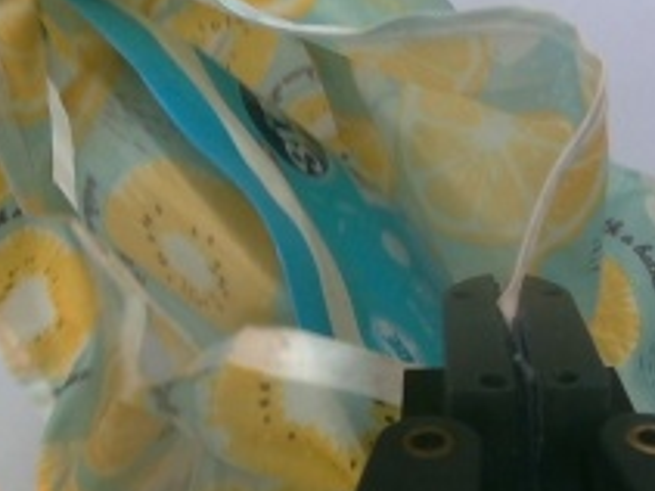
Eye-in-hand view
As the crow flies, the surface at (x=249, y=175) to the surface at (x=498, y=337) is 5.8 cm.
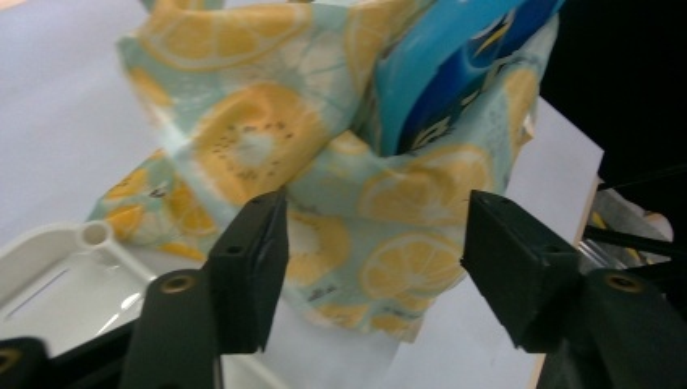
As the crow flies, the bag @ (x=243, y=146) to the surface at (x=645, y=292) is 10.8 cm.
